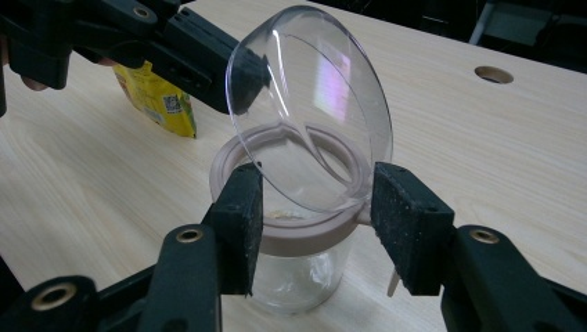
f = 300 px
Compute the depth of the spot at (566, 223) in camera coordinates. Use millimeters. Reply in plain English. Along the camera's viewing axis, the spot at (566, 223) is 245 mm out.
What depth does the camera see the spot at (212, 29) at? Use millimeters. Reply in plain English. From the look of it, the spot at (212, 29) is 113 mm from the camera.
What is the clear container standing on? A light wood-grain table
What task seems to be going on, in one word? Opening
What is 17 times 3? It is 51
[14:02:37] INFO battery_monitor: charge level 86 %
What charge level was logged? The logged charge level was 86 %.
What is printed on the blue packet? The packet is yellow, not blue, and it has a square black-and-white code printed on it.
